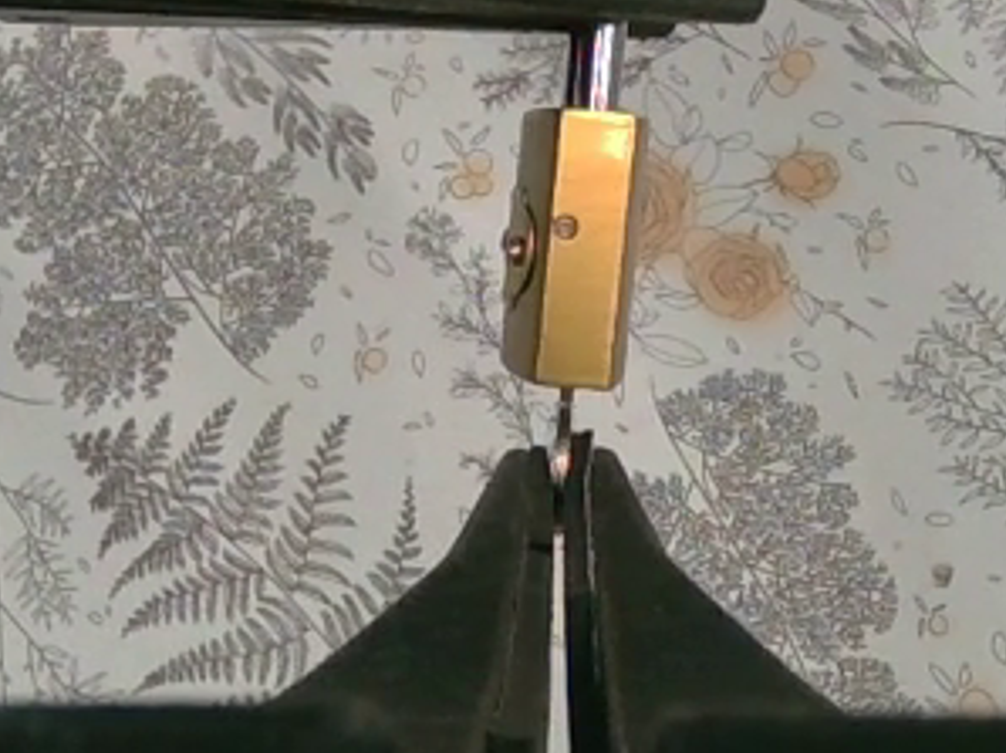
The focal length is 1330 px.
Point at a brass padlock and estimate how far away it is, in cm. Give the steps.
Pixel: (578, 190)
Endpoints: (558, 386), (580, 110)
Size in pixels = √((580 - 558)² + (386 - 110)²) = 277 px
Real size ≈ 2.5 cm
Distance from the camera = focal length × real size / size in pixels = 1330 × 2.5 / 277 = 12.0 cm
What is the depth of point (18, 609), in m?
0.401
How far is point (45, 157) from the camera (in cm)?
44.7
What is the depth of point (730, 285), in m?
0.406
